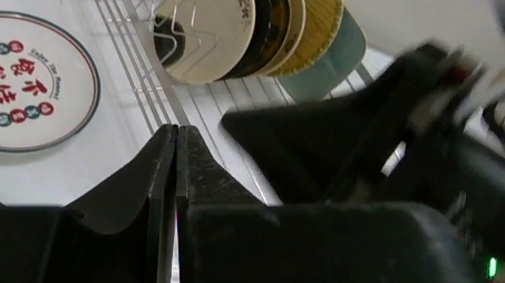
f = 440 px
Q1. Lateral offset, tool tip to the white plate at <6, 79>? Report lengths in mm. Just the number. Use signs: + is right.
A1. -189

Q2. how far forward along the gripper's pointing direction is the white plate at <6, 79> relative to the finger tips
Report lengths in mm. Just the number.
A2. 209

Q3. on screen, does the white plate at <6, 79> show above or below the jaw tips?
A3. above

